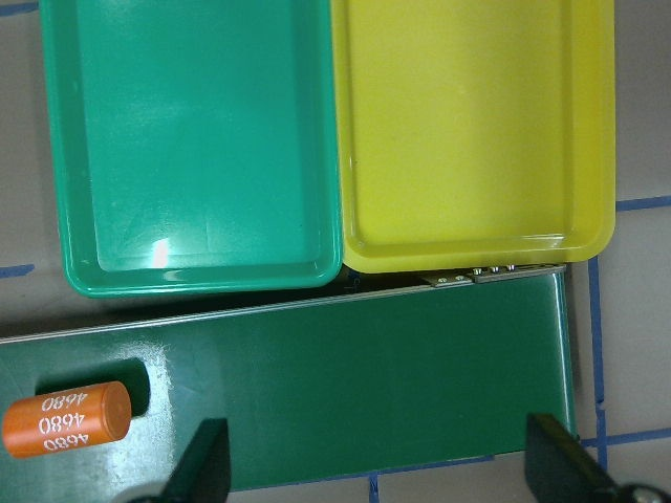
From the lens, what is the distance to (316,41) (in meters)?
0.433

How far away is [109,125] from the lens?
0.448 m

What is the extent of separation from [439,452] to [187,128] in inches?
14.61

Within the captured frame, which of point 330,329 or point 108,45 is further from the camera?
point 108,45

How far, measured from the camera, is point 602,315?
1.598 feet

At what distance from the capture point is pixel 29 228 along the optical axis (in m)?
0.455

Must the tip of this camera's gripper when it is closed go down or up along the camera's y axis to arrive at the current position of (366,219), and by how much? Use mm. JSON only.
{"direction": "up", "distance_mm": 88}

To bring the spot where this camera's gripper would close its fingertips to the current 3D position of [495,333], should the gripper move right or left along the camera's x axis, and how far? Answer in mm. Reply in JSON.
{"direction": "right", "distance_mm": 121}

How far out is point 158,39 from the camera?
0.446 m

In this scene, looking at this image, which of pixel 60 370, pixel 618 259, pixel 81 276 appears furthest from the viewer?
pixel 618 259

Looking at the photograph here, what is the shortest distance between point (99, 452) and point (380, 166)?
35.7cm

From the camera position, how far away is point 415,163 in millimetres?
466

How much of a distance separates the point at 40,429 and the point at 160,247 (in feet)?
0.581

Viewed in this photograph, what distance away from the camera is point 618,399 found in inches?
19.46

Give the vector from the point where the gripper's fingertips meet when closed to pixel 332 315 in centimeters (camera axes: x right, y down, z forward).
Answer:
(-1.8, -0.3, 25.0)

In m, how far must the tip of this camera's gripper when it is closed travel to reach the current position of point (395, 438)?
0.283

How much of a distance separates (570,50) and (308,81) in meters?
0.252

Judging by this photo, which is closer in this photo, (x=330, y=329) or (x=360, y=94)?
(x=330, y=329)

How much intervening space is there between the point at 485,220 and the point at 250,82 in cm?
26.1

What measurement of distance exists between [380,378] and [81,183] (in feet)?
1.060

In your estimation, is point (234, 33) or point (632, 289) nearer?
point (234, 33)

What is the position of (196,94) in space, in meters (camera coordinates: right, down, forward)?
(-0.135, -0.143, 0.451)

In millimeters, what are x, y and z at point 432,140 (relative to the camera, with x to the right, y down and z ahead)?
(87, -103, 465)

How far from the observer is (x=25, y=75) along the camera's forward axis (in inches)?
17.52

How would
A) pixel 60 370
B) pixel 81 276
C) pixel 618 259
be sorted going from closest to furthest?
pixel 60 370, pixel 81 276, pixel 618 259

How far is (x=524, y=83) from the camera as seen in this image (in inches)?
18.32

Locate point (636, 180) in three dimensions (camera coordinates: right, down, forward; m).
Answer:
(0.292, -0.067, 0.478)
